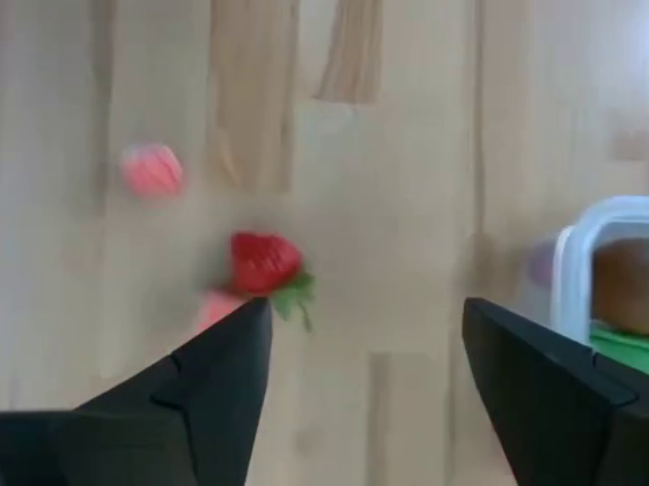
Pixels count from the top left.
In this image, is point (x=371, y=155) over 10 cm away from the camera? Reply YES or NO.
YES
